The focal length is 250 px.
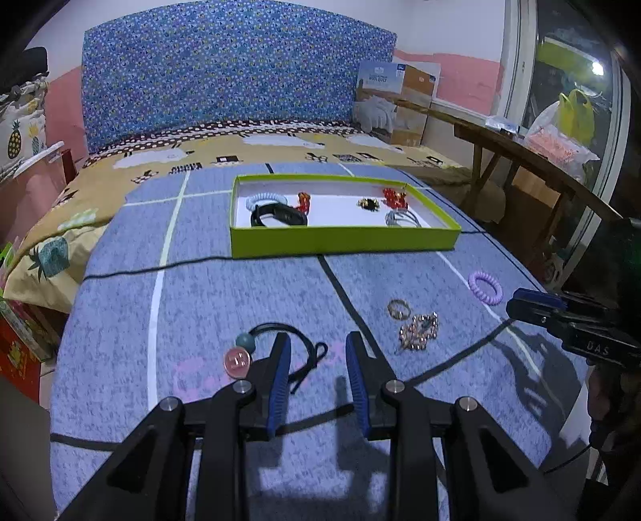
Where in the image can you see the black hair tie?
(311,355)

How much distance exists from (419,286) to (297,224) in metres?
0.15

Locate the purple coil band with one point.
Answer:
(486, 287)

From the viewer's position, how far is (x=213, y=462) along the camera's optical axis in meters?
0.04

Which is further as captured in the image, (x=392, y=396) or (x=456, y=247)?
(x=456, y=247)

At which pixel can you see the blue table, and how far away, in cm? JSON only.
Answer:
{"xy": [208, 297], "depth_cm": 18.7}

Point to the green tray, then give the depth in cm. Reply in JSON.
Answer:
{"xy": [345, 243], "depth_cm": 24.4}

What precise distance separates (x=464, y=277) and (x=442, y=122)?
4.722ft

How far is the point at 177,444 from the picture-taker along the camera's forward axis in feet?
0.17

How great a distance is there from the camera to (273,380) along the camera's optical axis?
0.08 metres

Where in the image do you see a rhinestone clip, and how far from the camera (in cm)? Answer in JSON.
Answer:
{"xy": [419, 327], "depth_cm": 19.2}

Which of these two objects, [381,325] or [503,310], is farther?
[503,310]

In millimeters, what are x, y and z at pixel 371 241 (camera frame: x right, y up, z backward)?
(57, 35, -251)

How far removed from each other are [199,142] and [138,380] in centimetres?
103.9

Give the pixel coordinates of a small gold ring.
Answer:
[399, 309]

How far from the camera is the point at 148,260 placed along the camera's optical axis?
207 millimetres

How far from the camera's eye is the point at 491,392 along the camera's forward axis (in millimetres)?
144

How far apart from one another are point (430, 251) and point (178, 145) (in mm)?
1057

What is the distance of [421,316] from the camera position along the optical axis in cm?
20.2

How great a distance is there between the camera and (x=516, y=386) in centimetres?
14.7

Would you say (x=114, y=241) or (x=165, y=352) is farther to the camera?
(x=114, y=241)

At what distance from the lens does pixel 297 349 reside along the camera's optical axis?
0.16 m

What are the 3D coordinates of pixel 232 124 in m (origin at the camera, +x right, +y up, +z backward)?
(-0.466, 0.838, -1.122)
